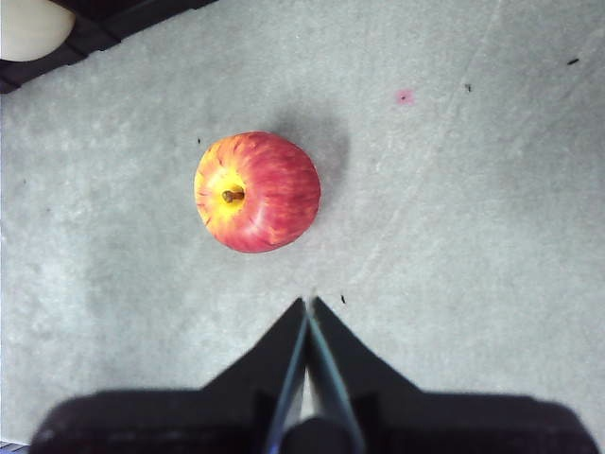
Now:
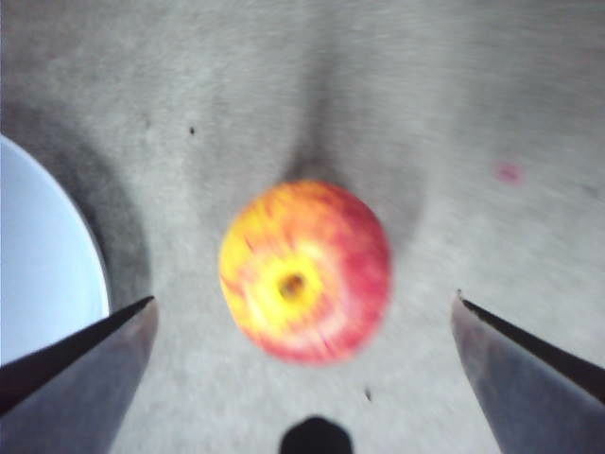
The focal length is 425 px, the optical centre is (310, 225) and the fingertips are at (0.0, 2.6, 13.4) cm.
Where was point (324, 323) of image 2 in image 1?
[252, 213]
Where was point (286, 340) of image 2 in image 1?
[233, 230]
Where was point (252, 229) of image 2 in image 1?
[202, 163]
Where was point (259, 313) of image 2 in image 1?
[215, 217]
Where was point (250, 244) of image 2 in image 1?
[202, 173]
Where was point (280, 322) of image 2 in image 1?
[227, 219]
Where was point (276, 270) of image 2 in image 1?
[220, 185]
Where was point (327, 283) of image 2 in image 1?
[247, 182]
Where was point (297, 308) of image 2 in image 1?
[236, 207]
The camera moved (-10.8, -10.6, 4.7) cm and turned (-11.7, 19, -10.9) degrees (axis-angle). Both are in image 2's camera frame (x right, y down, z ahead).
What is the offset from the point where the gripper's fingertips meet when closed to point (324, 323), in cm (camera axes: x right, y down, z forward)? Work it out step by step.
Match in image 1: (252, 213)
Lens distortion: small
Without the rotation = (252, 213) rotated by (11.7, -19, 10.9) degrees = (104, 90)
Shift in y = 90 - 323 = -233 px
Pixels from centre = 90 - 225 = -135 px
Depth = (focal length * move down - pixels from centre * move ahead) / shift = (425 * (-10.6) - (-135) * 4.7) / (-233) = (-4505 - (-634.5)) / (-233) = -3870.5 / (-233) = 16.6 cm
Right of the camera = (x - centre x) * depth / focal length = (324 - 310) * 16.6 / 425 = 0.5 cm
Down from the camera = (y - centre y) * depth / focal length = (323 - 225) * 16.6 / 425 = 3.8 cm
Offset = (right, down, depth) - fingertips = (0.5, 3.8, 16.6) - (0.0, 2.6, 13.4) = (0.5, 1.2, 3.2) cm
Between the fingers? no
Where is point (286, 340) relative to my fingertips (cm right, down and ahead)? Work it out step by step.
Match in image 1: (233, 230)
Lens distortion: small
Without the rotation = (233, 230) rotated by (11.7, -19, 10.9) degrees = (78, 105)
Shift in y = 105 - 340 = -235 px
Pixels from centre = 105 - 225 = -120 px
Depth = (focal length * move down - pixels from centre * move ahead) / shift = (425 * (-10.6) - (-120) * 4.7) / (-235) = (-4505 - (-564)) / (-235) = -3941 / (-235) = 16.8 cm
Right of the camera = (x - centre x) * depth / focal length = (286 - 310) * 16.8 / 425 = -0.9 cm
Down from the camera = (y - centre y) * depth / focal length = (340 - 225) * 16.8 / 425 = 4.5 cm
Offset = (right, down, depth) - fingertips = (-0.9, 4.5, 16.8) - (0.0, 2.6, 13.4) = (-0.9, 1.9, 3.4) cm
Between the fingers? no
